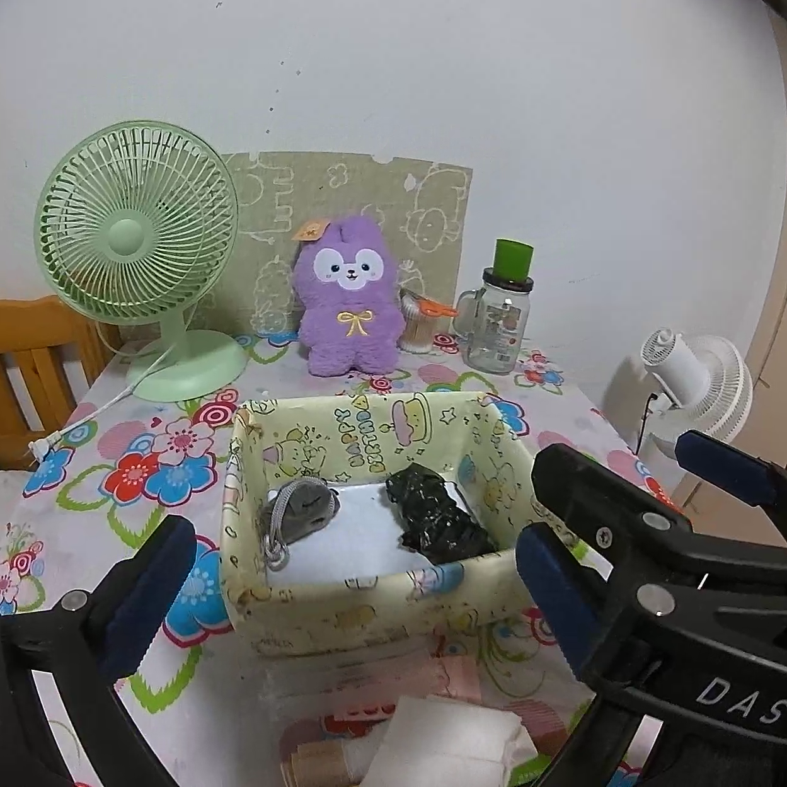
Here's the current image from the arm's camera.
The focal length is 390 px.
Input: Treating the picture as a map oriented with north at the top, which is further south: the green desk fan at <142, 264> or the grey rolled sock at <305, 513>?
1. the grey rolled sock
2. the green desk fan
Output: 1. the grey rolled sock
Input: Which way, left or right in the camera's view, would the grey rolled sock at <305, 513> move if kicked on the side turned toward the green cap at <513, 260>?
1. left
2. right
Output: 1. left
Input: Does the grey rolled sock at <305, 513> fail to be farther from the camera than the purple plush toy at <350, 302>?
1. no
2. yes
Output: 2. yes
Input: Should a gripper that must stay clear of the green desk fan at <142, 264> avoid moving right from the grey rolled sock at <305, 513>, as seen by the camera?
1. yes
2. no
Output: 2. no
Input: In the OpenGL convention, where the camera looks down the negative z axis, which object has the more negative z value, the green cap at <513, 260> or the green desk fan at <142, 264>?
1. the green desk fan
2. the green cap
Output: 2. the green cap
